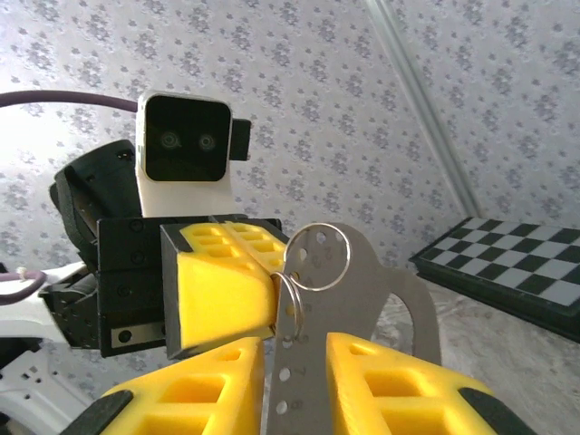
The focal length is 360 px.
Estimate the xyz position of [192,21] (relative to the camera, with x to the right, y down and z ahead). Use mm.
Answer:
(-197, -393, 701)

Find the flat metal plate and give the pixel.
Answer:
(381, 299)

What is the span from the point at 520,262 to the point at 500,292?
0.243 ft

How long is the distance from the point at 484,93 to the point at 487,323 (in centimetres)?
42.4

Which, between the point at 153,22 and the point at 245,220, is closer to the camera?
the point at 245,220

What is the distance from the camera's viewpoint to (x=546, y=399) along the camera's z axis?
1.307 ft

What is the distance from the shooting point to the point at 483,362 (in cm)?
48.5

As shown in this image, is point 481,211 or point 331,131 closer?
point 331,131

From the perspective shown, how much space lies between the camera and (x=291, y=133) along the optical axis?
29.97 inches

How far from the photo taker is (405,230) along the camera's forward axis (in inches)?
33.18

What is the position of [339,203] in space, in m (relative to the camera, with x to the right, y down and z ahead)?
(0.108, -0.032, 0.798)

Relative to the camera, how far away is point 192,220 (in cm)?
18.6

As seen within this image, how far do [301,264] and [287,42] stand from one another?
2.433 ft

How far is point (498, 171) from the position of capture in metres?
0.74

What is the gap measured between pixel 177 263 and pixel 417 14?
2.550ft

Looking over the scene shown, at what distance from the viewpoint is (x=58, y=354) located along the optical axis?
68.1 centimetres

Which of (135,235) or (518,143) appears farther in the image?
(518,143)

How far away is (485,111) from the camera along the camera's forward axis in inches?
27.19
